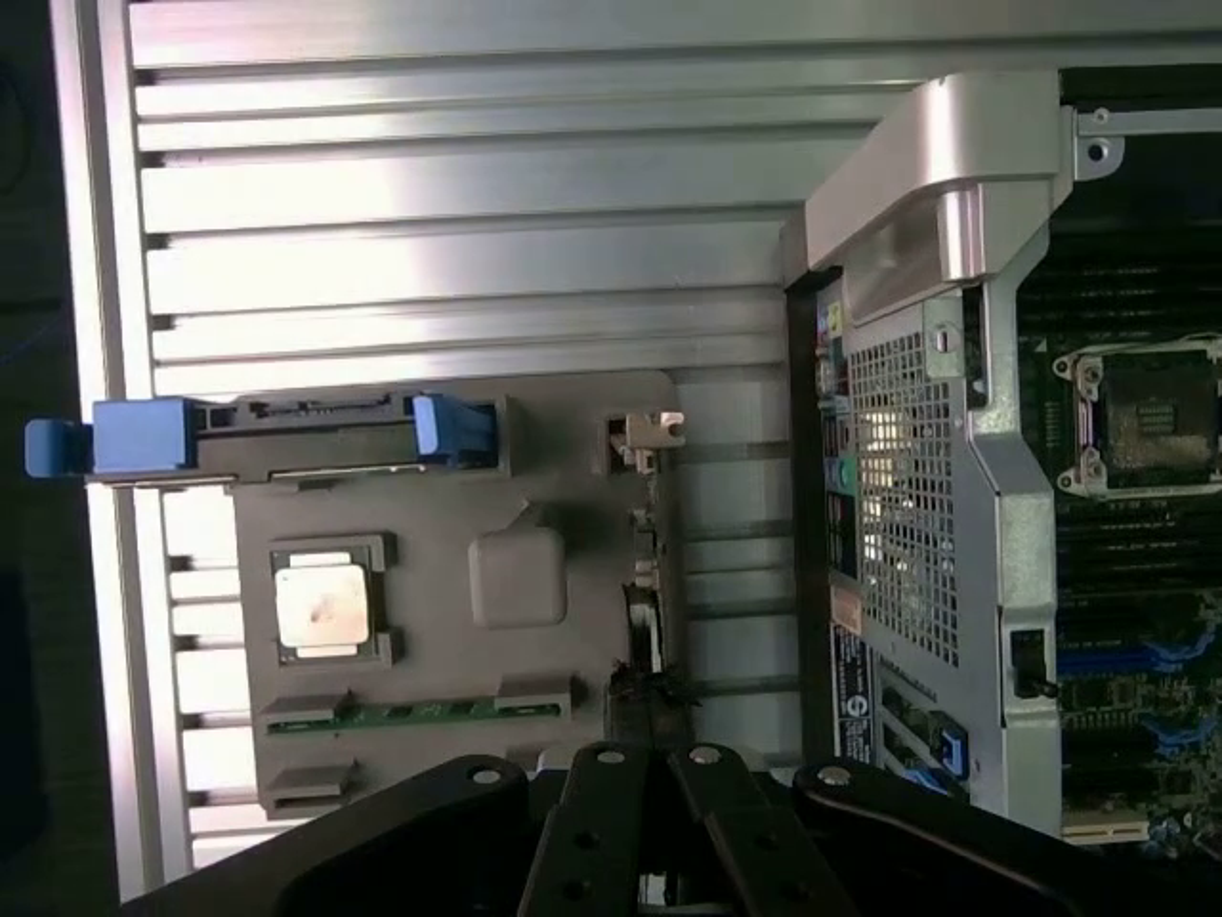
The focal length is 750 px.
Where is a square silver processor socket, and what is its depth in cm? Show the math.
Pixel: (319, 591)
Opposite edges: (320, 555), (325, 656)
Apparent span = sqrt((325 - 320)^2 + (656 - 555)^2) = 101 px
Physical span ≈ 4.8 cm
Depth = focal length * physical span / apparent span = 750 * 4.8 / 101 = 35.6 cm
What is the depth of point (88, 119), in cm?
37.0
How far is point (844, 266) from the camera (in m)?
0.319
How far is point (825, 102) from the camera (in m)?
0.374
